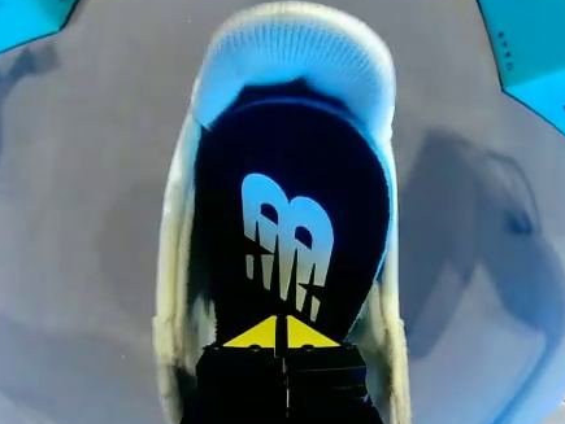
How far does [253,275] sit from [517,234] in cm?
26.5

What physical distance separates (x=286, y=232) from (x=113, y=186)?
127 mm

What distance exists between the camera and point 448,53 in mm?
178

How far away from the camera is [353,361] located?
0.07 m

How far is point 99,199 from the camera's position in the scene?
145mm

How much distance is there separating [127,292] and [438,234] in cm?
22.0

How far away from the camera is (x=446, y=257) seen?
0.18 metres

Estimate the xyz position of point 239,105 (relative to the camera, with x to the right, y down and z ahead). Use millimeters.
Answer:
(-10, -26, 62)

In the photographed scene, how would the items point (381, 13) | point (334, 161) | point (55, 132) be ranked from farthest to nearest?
point (381, 13), point (55, 132), point (334, 161)

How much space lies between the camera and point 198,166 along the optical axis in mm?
75

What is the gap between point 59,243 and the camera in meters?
0.14

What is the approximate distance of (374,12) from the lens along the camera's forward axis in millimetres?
167

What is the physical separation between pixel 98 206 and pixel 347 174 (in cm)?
15.6

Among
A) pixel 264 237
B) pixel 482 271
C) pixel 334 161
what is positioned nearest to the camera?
pixel 334 161

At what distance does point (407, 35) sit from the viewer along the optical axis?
0.17 meters

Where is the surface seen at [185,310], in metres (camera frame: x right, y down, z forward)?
(-0.030, 0.031, 0.078)

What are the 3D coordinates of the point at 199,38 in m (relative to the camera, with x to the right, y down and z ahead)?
(-0.056, -0.117, 0.150)

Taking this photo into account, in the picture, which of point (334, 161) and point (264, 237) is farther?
point (264, 237)

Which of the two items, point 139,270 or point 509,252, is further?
point 509,252

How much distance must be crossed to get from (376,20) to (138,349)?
0.30 m

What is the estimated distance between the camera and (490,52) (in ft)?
0.61

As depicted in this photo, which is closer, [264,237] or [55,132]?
[264,237]

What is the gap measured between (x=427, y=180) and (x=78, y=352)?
29.2 cm
